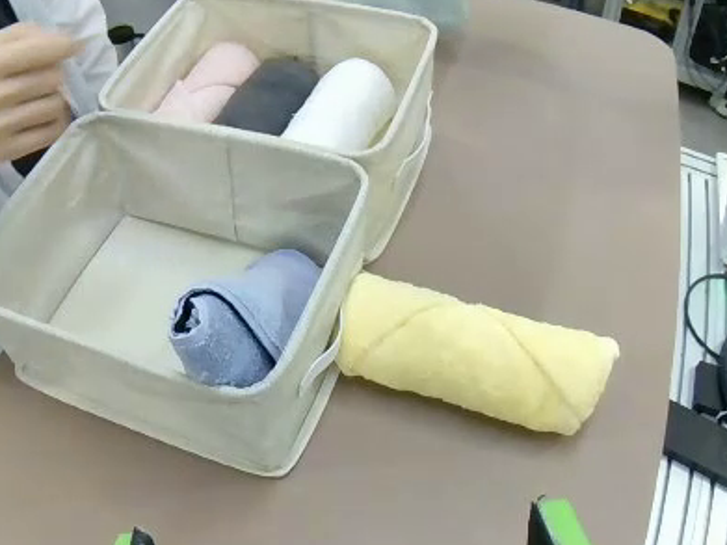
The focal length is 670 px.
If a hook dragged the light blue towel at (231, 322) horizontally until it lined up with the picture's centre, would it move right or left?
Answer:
right
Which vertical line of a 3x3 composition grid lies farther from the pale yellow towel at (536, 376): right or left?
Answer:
left
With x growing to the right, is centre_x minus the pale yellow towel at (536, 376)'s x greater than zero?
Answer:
no
